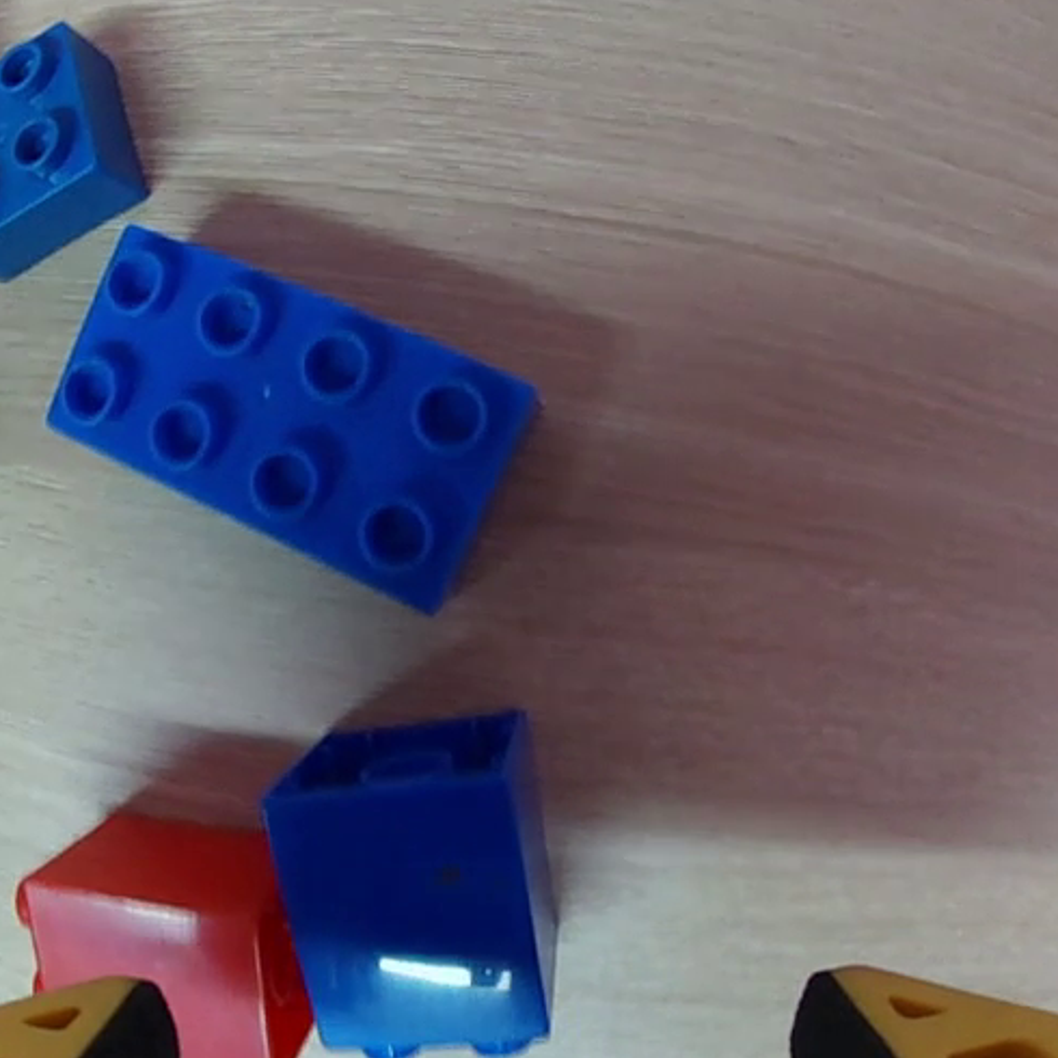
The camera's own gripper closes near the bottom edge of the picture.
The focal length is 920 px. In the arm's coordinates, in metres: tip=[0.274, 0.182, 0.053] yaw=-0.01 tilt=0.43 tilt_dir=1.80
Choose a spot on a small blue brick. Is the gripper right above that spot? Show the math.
Small blue brick: at (417, 886)
Spot straight below the gripper: (503, 966)
Gap right in the picture: about -0.010 m
Gap up in the picture: about 0.011 m
Picture right, in the arm's axes = (cos(yaw), sin(yaw)) = (cos(-0.01), sin(-0.01)) = (1.000, -0.010)
Picture up, in the arm's axes = (-sin(yaw), cos(yaw)) = (0.010, 1.000)
Move = gap right * picture right + gap up * picture up = -0.010 * (1.000, -0.010) + 0.011 * (0.010, 1.000) = (-0.010, 0.011) m
Target = tip + move = (0.274, 0.182) + (-0.010, 0.011) = (0.264, 0.193) m
Distance to move = sqrt((-0.010)^2 + 0.011^2) = 0.015 m
Lined up (within 0.02 m)? 0.015 < 0.02, so yes
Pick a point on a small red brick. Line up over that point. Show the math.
Small red brick: at (158, 940)
Spot straight below the gripper: (503, 966)
Gap right in the picture: about -0.047 m
Gap up in the picture: about -0.001 m
Picture right, in the arm's axes = (cos(yaw), sin(yaw)) = (cos(-0.01), sin(-0.01)) = (1.000, -0.010)
Picture up, in the arm's axes = (-sin(yaw), cos(yaw)) = (0.010, 1.000)
Move = gap right * picture right + gap up * picture up = -0.047 * (1.000, -0.010) + (-0.001) * (0.010, 1.000) = (-0.047, -0.001) m
Target = tip + move = (0.274, 0.182) + (-0.047, -0.001) = (0.227, 0.181) m
Distance to move = sqrt((-0.047)^2 + (-0.001)^2) = 0.047 m
Lined up before moving (within 0.02 m)? 0.047 >= 0.02, so no
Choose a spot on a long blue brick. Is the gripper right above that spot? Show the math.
Long blue brick: at (292, 415)
Spot straight below the gripper: (503, 966)
Gap right in the picture: about -0.028 m
Gap up in the picture: about 0.069 m
Picture right, in the arm's axes = (cos(yaw), sin(yaw)) = (cos(-0.01), sin(-0.01)) = (1.000, -0.010)
Picture up, in the arm's axes = (-sin(yaw), cos(yaw)) = (0.010, 1.000)
Move = gap right * picture right + gap up * picture up = -0.028 * (1.000, -0.010) + 0.069 * (0.010, 1.000) = (-0.027, 0.069) m
Target = tip + move = (0.274, 0.182) + (-0.027, 0.069) = (0.247, 0.251) m
Distance to move = sqrt((-0.027)^2 + 0.069^2) = 0.074 m
Lined up (within 0.02 m)? 0.074 >= 0.02, so no
